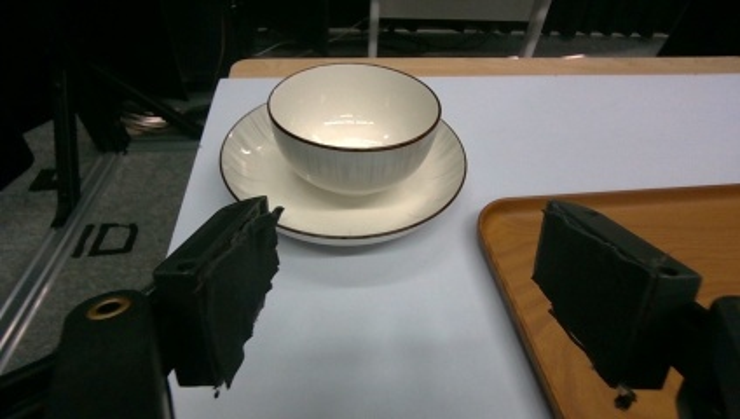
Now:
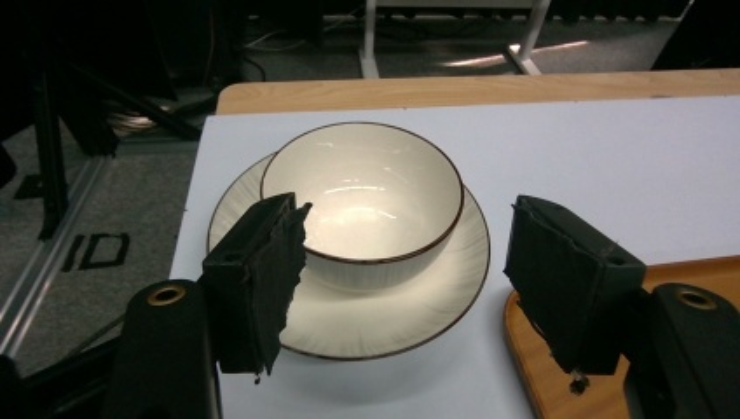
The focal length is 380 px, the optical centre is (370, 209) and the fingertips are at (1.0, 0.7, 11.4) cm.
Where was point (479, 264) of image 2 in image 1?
[455, 181]
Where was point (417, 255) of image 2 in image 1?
[398, 148]
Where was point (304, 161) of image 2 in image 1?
[304, 96]
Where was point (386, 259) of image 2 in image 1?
[372, 148]
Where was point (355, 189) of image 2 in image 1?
[350, 123]
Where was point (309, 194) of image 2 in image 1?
[309, 126]
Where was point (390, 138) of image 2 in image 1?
[381, 78]
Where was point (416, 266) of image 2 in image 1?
[398, 164]
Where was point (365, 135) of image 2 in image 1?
[359, 75]
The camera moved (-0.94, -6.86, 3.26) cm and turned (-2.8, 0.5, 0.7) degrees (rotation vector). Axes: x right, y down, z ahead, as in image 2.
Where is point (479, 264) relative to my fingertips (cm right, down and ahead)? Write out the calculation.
In image 1: (455, 181)
Lens distortion: small
Without the rotation = (455, 181) rotated by (2.8, -0.5, -0.7) degrees = (451, 161)
Shift in y = 161 - 264 = -103 px
Pixels from centre = 161 - 209 = -48 px
Depth = (focal length * move down - pixels from centre * move ahead) / shift = (380 * (-6.86) - (-48) * 3.26) / (-103) = (-2606.8 - (-156.48)) / (-103) = -2450.32 / (-103) = 23.8 cm
Right of the camera = (x - centre x) * depth / focal length = (479 - 370) * 23.8 / 380 = 6.8 cm
Down from the camera = (y - centre y) * depth / focal length = (264 - 209) * 23.8 / 380 = 3.4 cm
Offset = (right, down, depth) - fingertips = (6.8, 3.4, 23.8) - (1.0, 0.7, 11.4) = (5.8, 2.7, 12.4) cm
Between the fingers? no
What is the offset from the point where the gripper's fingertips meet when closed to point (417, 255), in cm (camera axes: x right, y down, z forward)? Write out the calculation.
In image 1: (398, 148)
Lens distortion: small
Without the rotation = (398, 148) rotated by (2.8, -0.5, -0.7) degrees = (394, 129)
Shift in y = 129 - 255 = -126 px
Pixels from centre = 129 - 209 = -80 px
Depth = (focal length * move down - pixels from centre * move ahead) / shift = (380 * (-6.86) - (-80) * 3.26) / (-126) = (-2606.8 - (-260.8)) / (-126) = -2346 / (-126) = 18.6 cm
Right of the camera = (x - centre x) * depth / focal length = (417 - 370) * 18.6 / 380 = 2.3 cm
Down from the camera = (y - centre y) * depth / focal length = (255 - 209) * 18.6 / 380 = 2.3 cm
Offset = (right, down, depth) - fingertips = (2.3, 2.3, 18.6) - (1.0, 0.7, 11.4) = (1.3, 1.6, 7.2) cm
Between the fingers? no
